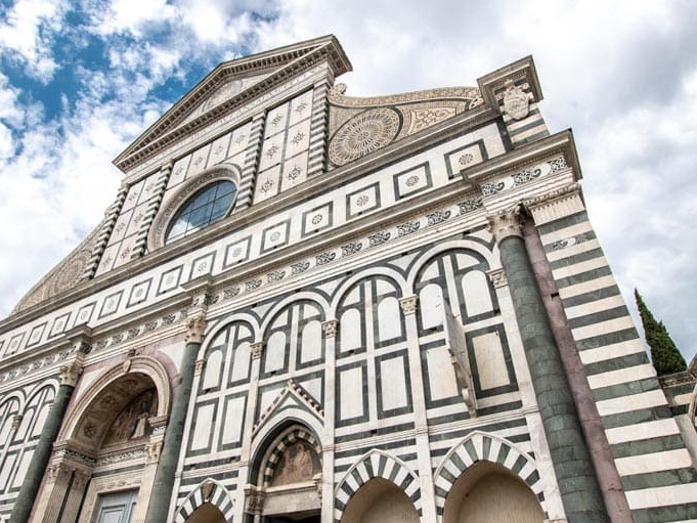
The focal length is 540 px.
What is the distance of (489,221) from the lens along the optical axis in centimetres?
888

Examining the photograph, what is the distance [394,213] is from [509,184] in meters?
2.14

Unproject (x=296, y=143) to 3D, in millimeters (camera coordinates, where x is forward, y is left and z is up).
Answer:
(14447, 1421, 3162)

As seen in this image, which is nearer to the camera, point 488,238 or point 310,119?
point 488,238

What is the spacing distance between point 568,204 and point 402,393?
387cm

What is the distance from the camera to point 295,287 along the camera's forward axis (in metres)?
10.9

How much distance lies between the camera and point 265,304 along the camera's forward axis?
11.1 m

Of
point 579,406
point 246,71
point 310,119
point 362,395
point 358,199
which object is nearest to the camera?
point 579,406

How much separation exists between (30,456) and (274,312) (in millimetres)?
7517

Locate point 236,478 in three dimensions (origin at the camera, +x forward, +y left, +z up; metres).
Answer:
(9.14, 1.94, -3.75)

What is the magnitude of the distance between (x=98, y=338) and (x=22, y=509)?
431 cm

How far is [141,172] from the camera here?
18885 millimetres

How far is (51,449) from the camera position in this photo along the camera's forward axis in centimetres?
1242

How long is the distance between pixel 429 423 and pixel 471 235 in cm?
323

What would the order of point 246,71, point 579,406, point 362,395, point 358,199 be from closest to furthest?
point 579,406 < point 362,395 < point 358,199 < point 246,71

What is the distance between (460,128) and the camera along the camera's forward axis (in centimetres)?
1102

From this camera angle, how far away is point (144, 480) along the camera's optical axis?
10.5 m

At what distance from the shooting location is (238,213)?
13.2 m

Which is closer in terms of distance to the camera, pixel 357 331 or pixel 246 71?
pixel 357 331

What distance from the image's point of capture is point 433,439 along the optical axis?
7581mm

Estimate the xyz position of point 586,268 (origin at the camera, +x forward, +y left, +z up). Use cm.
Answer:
(775, -336, -10)

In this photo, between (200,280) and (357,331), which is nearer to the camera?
(357,331)

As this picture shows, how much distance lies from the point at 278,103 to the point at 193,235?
16.5 ft
